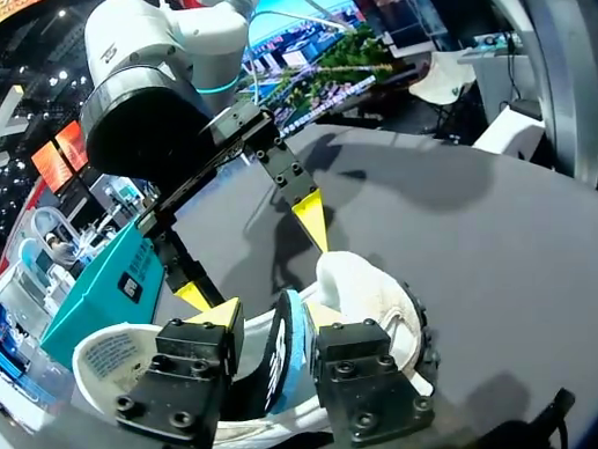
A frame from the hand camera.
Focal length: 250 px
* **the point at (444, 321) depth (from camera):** 15.9 cm
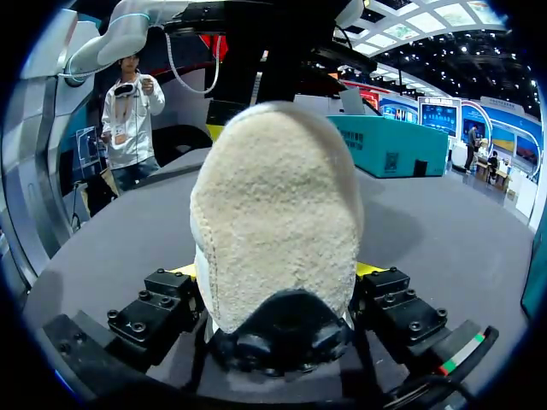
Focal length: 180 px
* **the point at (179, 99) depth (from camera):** 209.9 cm
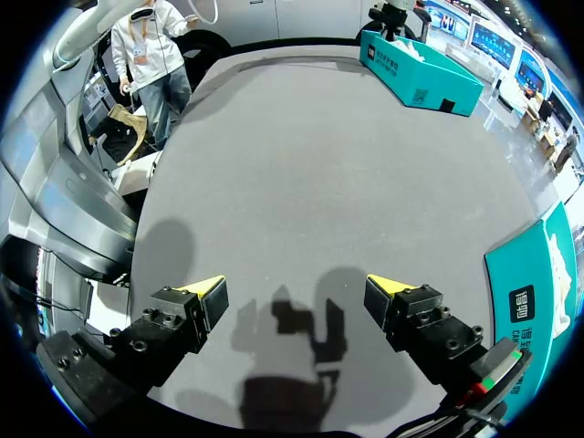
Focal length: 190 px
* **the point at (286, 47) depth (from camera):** 68.7 cm
